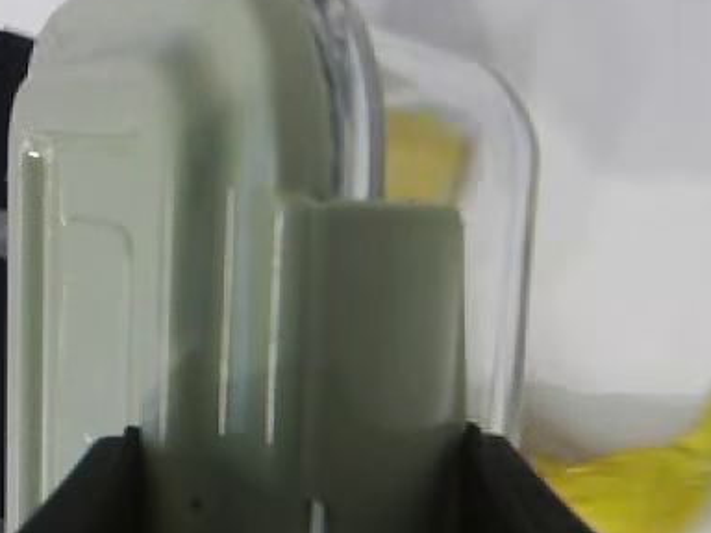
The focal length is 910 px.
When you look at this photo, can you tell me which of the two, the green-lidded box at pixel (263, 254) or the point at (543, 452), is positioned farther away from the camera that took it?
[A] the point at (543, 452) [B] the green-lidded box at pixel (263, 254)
A
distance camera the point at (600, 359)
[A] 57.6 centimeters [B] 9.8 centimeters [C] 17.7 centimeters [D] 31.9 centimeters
D
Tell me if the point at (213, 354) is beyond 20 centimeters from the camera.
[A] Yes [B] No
B
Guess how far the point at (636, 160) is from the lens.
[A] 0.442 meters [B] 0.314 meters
B
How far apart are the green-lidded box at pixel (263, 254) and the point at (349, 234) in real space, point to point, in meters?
0.010 meters
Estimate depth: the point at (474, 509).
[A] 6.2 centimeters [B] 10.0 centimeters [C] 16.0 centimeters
B
